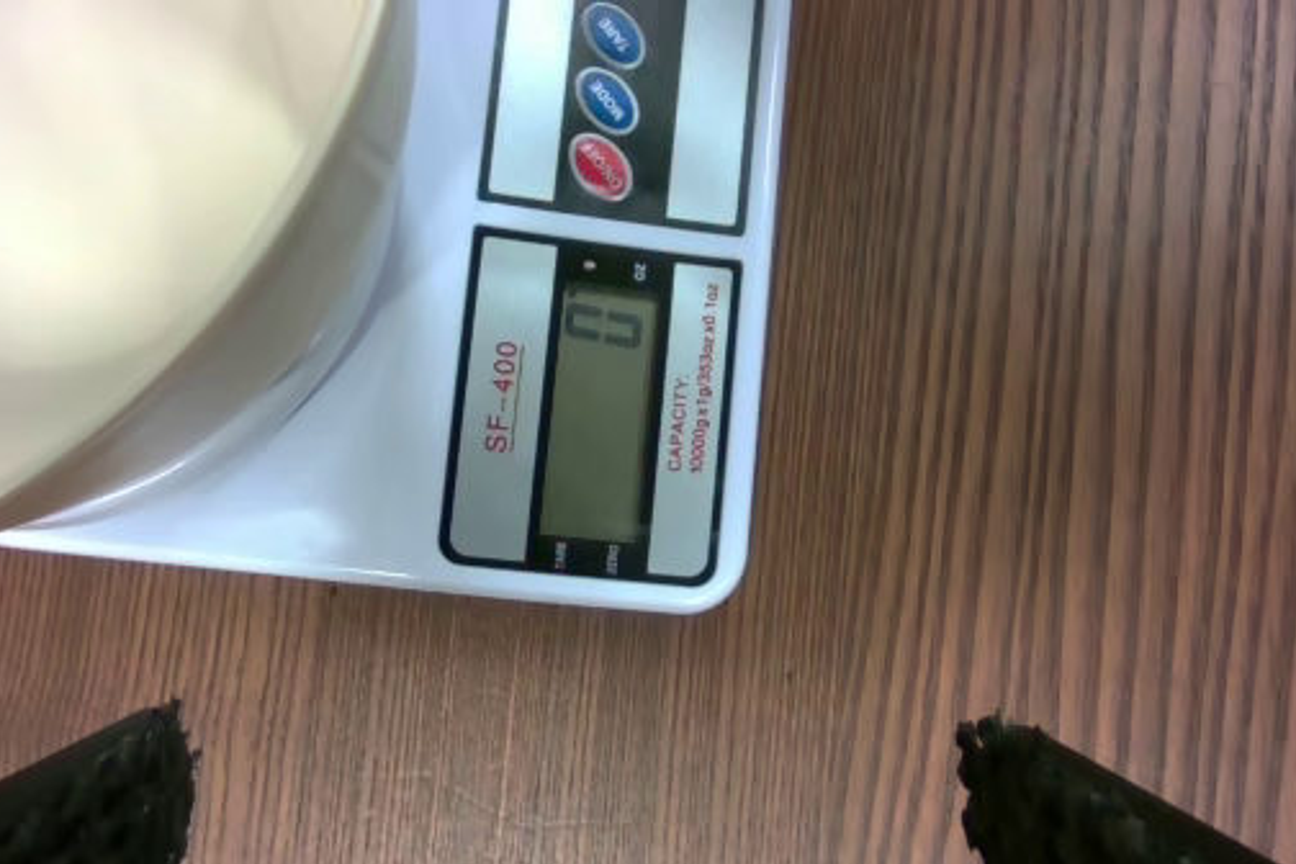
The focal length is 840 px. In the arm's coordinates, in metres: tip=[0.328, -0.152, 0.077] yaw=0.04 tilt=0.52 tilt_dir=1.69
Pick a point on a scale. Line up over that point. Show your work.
Scale: at (513, 453)
Where the gripper would land: (613, 647)
Error right in the picture ≈ -0.020 m
Error up in the picture ≈ 0.040 m
Picture right, in the arm's axes = (cos(yaw), sin(yaw)) = (cos(0.04), sin(0.04)) = (0.999, 0.040)
Picture up, in the arm's axes = (-sin(yaw), cos(yaw)) = (-0.040, 0.999)
Move = error right · picture right + error up · picture up = -0.020 · (0.999, 0.040) + 0.040 · (-0.040, 0.999) = (-0.022, 0.039) m
New position = tip + move = (0.328, -0.152) + (-0.022, 0.039) = (0.306, -0.113) m
Length of the move = √((-0.022)² + 0.039²) = 0.045 m
Lined up already (within 0.02 m)? 0.045 ≥ 0.02, so no
